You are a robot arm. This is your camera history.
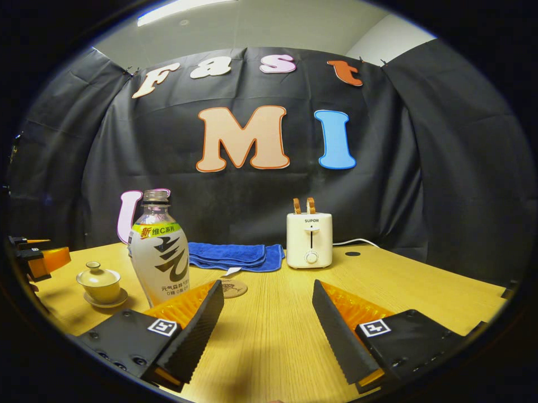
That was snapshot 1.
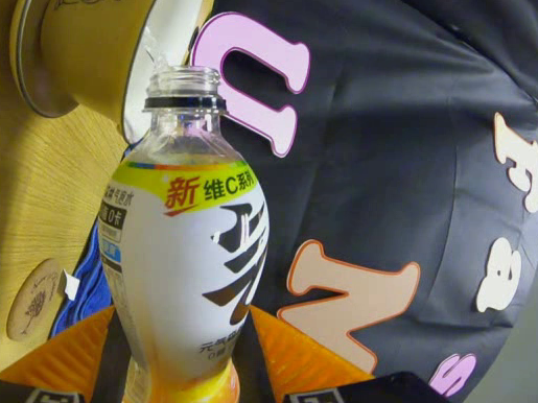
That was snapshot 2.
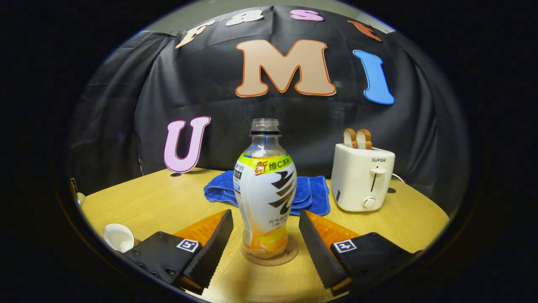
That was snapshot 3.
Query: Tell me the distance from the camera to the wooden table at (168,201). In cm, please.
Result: 26.4
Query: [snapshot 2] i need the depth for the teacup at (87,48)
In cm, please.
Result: 6.5
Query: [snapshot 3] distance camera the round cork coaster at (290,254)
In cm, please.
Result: 14.6
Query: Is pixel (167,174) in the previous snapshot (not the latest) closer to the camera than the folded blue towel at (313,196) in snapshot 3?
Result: Yes
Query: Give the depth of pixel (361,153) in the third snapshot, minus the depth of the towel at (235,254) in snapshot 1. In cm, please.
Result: -28.3
